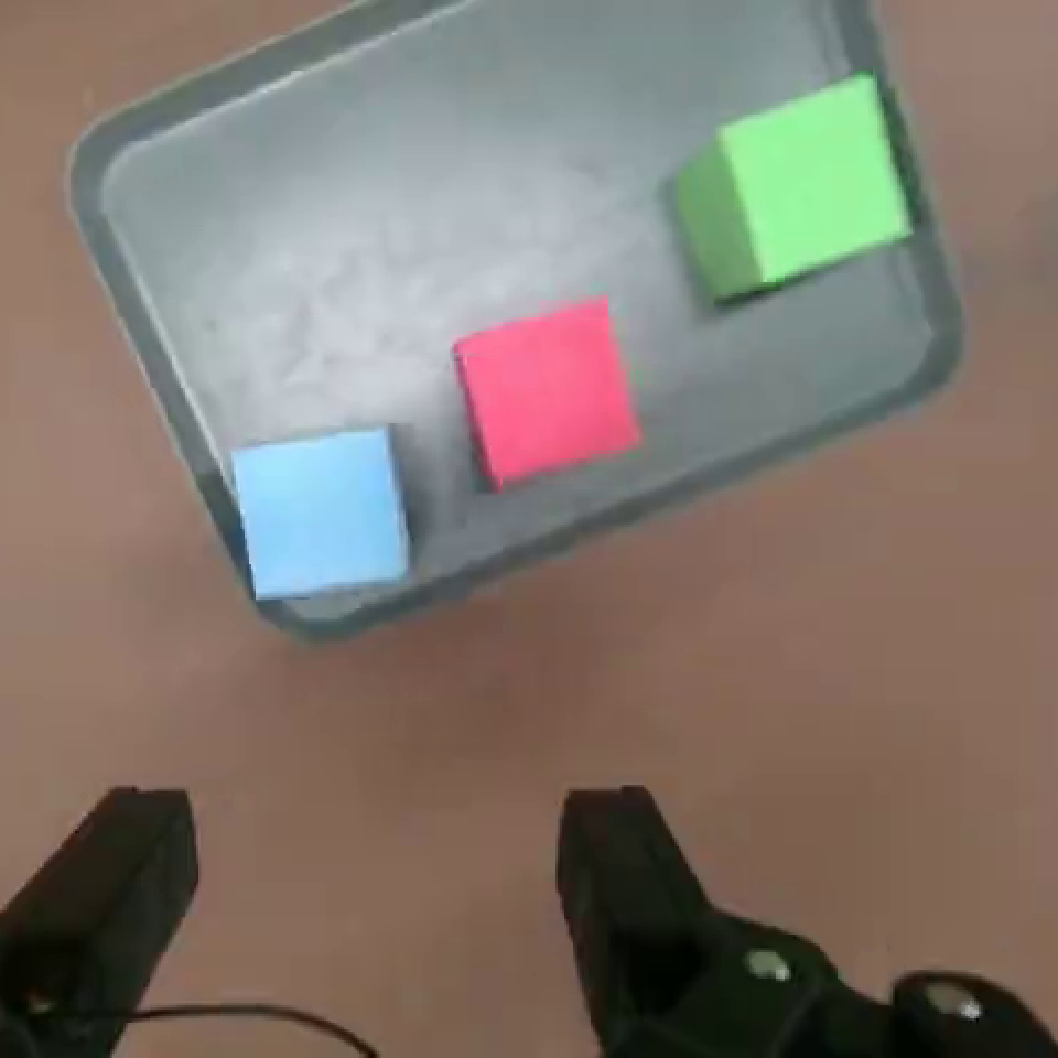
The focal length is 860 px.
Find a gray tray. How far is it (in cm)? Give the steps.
Location: (415, 175)
Edge pixels: (159, 399), (896, 100)
Size in pixels = √((896 − 159)² + (399 − 100)²) = 795 px
Actual size ≈ 35.0 cm
Depth = focal length × actual size ÷ size in pixels = 860 × 35.0 ÷ 795 = 37.9 cm
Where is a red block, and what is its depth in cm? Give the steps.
Location: (547, 384)
Edge pixels: (473, 414), (624, 373)
Size in pixels = √((624 − 473)² + (414 − 373)²) = 156 px
Actual size ≈ 6.0 cm
Depth = focal length × actual size ÷ size in pixels = 860 × 6.0 ÷ 156 = 33.1 cm
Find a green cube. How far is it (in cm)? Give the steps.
Location: (792, 192)
Edge pixels: (763, 112), (819, 265)
Size in pixels = √((819 − 763)² + (265 − 112)²) = 163 px
Actual size ≈ 6.0 cm
Depth = focal length × actual size ÷ size in pixels = 860 × 6.0 ÷ 163 = 31.7 cm
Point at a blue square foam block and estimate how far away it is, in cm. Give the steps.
Location: (322, 501)
Edge pixels: (245, 527), (400, 501)
Size in pixels = √((400 − 245)² + (527 − 501)²) = 157 px
Actual size ≈ 6.3 cm
Depth = focal length × actual size ÷ size in pixels = 860 × 6.3 ÷ 157 = 34.5 cm
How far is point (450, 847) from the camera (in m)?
0.43
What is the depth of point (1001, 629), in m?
0.41
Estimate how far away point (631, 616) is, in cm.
41.0
